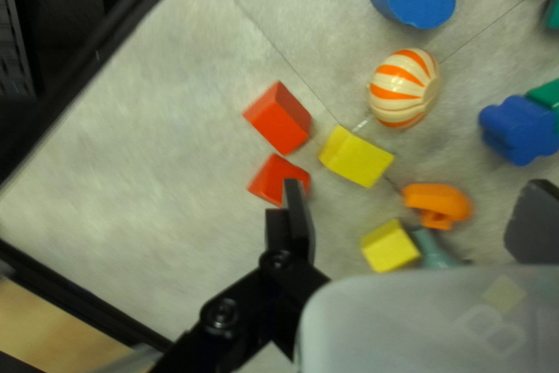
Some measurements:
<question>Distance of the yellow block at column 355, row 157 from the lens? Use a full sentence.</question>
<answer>The camera sees the yellow block at column 355, row 157 at a depth of 0.289 m.</answer>
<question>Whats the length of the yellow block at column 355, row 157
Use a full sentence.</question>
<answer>Tip to tip, the yellow block at column 355, row 157 measures about 0.050 m.</answer>
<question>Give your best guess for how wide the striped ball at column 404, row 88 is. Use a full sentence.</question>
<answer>Width-wise, the striped ball at column 404, row 88 comes in at 0.043 m.</answer>
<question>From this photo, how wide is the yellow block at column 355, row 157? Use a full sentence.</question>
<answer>The yellow block at column 355, row 157 measures 0.032 m across.</answer>
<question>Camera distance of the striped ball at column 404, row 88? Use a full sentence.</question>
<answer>The striped ball at column 404, row 88 has a depth from the camera of 0.250 m.</answer>
